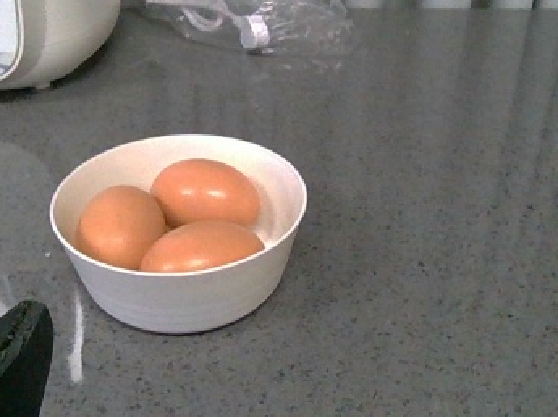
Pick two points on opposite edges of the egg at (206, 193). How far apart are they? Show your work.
Physical span ≈ 5.5 cm
Edges: (149, 193), (259, 193)
Apparent span = 259 - 149 = 110 px
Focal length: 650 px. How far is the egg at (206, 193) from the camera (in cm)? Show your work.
Distance = focal length × physical span / apparent span = 650 × 5.5 / 110 = 32.5 cm
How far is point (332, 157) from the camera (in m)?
0.42
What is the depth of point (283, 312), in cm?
29.6
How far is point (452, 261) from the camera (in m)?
0.33
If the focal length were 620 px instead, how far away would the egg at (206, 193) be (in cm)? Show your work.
Distance = focal length × physical span / apparent span = 620 × 5.5 / 110 = 31.0 cm
